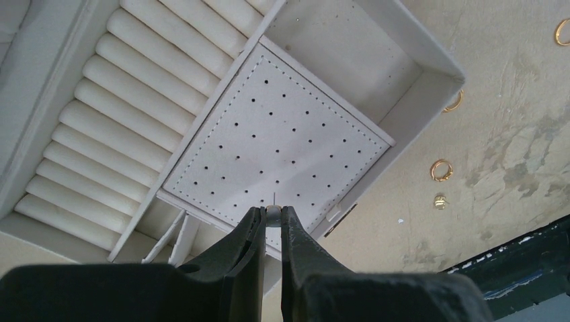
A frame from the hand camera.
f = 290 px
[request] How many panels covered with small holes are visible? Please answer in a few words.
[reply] One panel.
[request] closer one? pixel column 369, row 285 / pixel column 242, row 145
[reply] pixel column 369, row 285
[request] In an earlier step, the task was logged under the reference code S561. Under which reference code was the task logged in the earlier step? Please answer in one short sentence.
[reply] The task was logged under reference code S561.
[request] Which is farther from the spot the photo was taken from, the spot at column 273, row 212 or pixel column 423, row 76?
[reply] pixel column 423, row 76
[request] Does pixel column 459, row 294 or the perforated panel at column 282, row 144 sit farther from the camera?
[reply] the perforated panel at column 282, row 144
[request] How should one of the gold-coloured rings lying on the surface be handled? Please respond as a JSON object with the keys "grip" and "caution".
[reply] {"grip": "Pinch the band gently between the fingertips", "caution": "Use light force to avoid bending or scratching it"}
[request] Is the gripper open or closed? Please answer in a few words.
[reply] Closed, or very nearly so.
